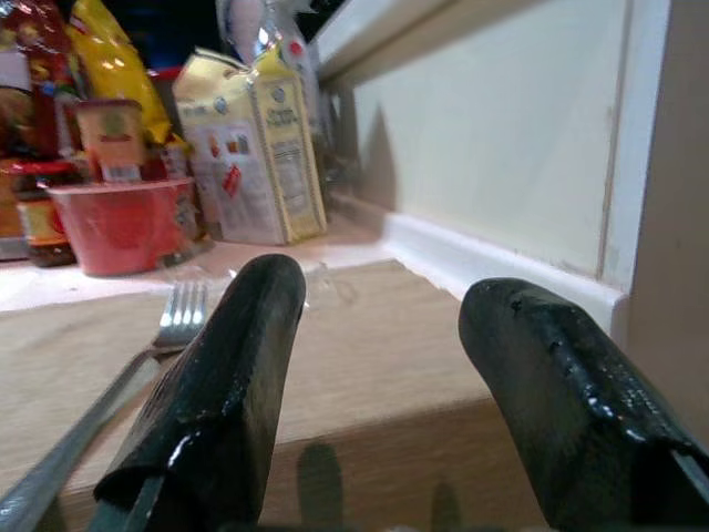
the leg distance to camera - Leg not found.
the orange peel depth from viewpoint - Not in view.
the fork camera range - 0.28 metres.
the spot at (289, 186) ↔ the spot at (501, 237) distance - 0.29 metres.
